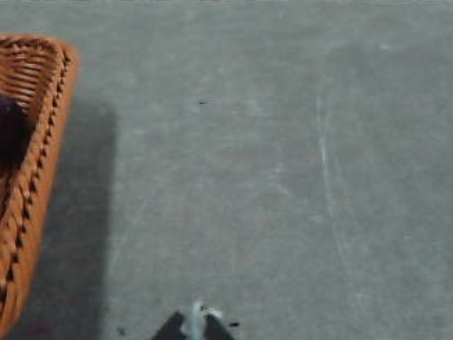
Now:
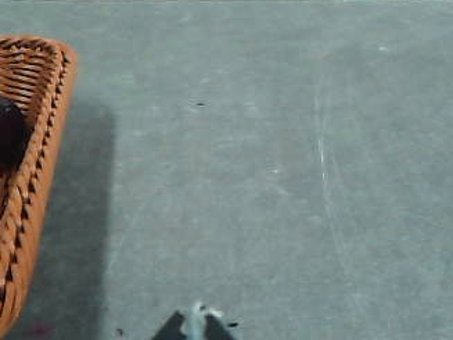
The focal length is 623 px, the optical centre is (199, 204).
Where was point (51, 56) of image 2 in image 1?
[53, 54]
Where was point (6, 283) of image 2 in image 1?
[6, 283]
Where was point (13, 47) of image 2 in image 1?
[14, 46]
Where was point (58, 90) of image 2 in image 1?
[59, 89]
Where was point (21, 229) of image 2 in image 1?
[22, 229]
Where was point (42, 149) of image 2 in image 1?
[43, 148]
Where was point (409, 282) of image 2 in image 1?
[411, 281]
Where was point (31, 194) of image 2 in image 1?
[32, 194]
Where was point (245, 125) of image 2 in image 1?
[247, 124]
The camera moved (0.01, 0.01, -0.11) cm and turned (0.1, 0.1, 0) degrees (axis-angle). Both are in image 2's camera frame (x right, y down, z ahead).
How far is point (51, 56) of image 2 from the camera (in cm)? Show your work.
Match in image 1: (53, 54)
Lens distortion: small
Without the rotation = (53, 54) rotated by (-0.1, -0.1, 0) degrees = (52, 55)
Shift in x = 52 - 51 = 1 px, too small to triangulate
Depth by eye ~ 39.9 cm
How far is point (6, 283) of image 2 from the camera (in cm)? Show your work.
Match in image 1: (6, 283)
Lens distortion: small
Without the rotation = (6, 283) rotated by (-0.1, -0.1, 0) degrees = (5, 284)
Shift in x = 5 - 6 = -1 px, too small to triangulate
Depth by eye ~ 22.0 cm
